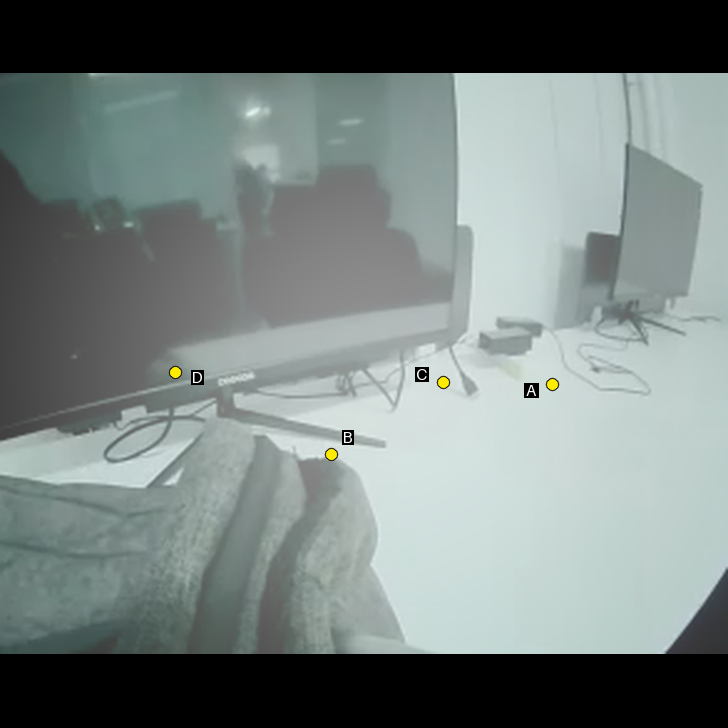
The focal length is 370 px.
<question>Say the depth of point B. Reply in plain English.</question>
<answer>From the look of it, point B is 453 mm from the camera.</answer>
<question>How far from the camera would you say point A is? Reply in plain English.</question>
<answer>The camera depth at point A is 676 mm.</answer>
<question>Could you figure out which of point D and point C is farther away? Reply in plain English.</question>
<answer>Between point D and point C, the greater distance from the camera belongs to point C.</answer>
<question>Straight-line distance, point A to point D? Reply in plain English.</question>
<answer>The real-world distance between point A and point D is approximately 608 mm.</answer>
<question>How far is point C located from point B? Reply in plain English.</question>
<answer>The distance of point C from point B is about 280 mm.</answer>
